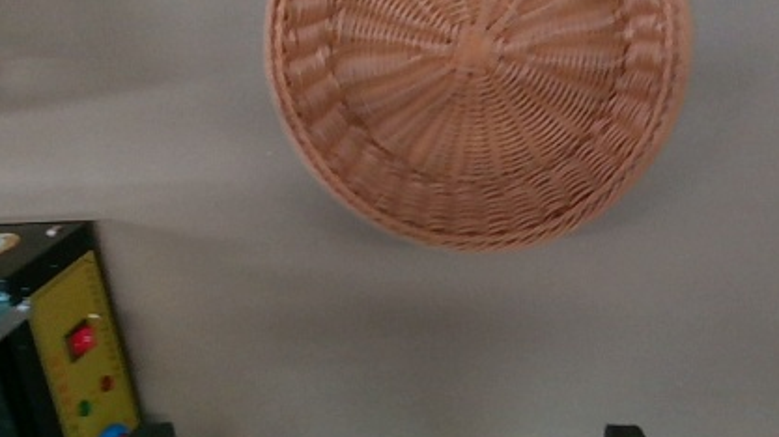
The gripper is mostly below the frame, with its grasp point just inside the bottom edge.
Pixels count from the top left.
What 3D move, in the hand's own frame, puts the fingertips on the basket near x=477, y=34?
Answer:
Right: 3.5 cm / up: 11.4 cm / forward: 40.2 cm
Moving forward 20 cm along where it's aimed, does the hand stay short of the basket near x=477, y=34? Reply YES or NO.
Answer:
YES
